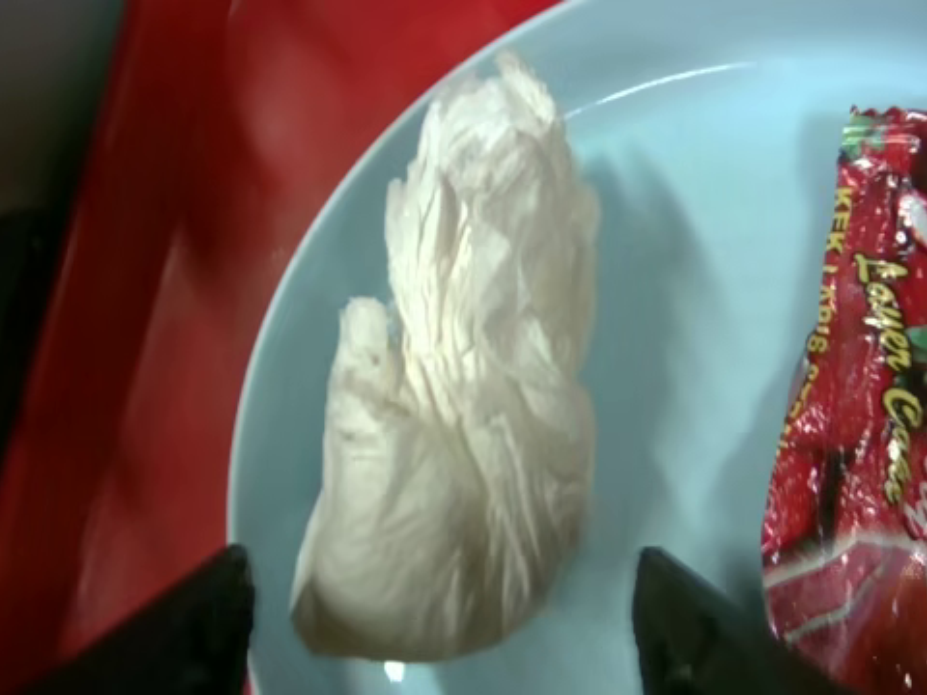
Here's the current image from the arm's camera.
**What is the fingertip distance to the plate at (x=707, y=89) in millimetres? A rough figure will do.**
88

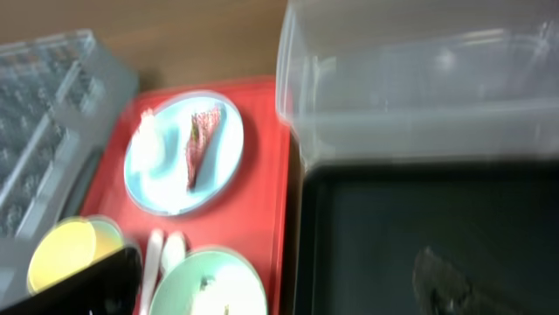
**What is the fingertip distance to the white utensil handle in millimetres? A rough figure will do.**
311

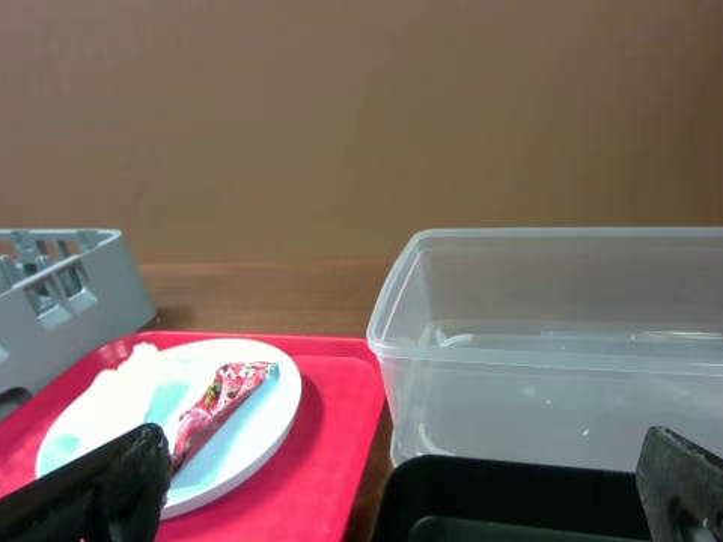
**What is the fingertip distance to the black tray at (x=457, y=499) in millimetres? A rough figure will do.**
215

